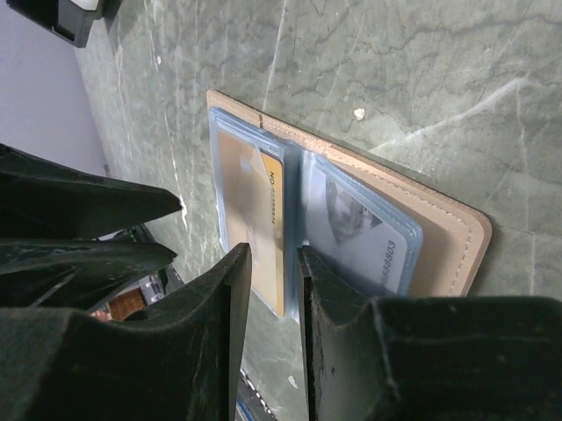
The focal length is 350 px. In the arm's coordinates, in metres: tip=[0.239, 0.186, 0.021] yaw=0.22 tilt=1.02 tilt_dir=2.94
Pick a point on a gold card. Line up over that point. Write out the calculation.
Gold card: at (252, 174)
Going straight down, the gripper lands at: (281, 246)
Error right in the image ≈ -0.023 m
Error up in the image ≈ 0.026 m
Image right, in the arm's axes = (cos(yaw), sin(yaw)) = (cos(0.22), sin(0.22)) = (0.976, 0.218)
Image up, in the arm's axes = (-sin(yaw), cos(yaw)) = (-0.218, 0.976)
Move = error right × image right + error up × image up = -0.023 × (0.976, 0.218) + 0.026 × (-0.218, 0.976) = (-0.028, 0.020) m
Goal = tip + move = (0.239, 0.186) + (-0.028, 0.020) = (0.211, 0.206) m
Length of the move = √((-0.028)² + 0.020²) = 0.034 m
Lined up already (within 0.02 m)? 0.034 ≥ 0.02, so no
